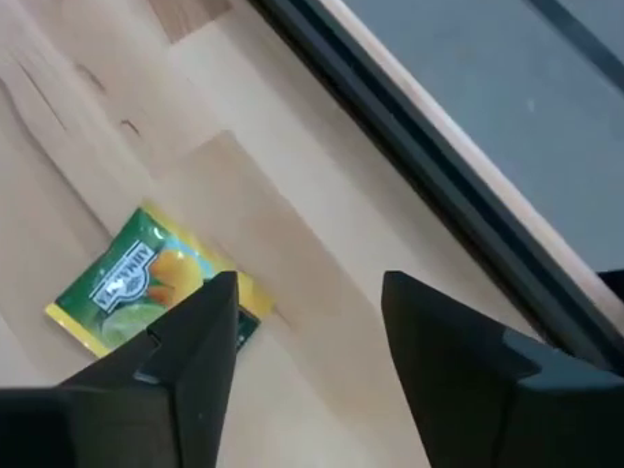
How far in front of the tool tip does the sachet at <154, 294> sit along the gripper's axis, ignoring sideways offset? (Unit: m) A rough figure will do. 0.08 meters
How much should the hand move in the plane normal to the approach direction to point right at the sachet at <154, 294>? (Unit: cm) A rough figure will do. 6 centimeters left / 4 centimeters down
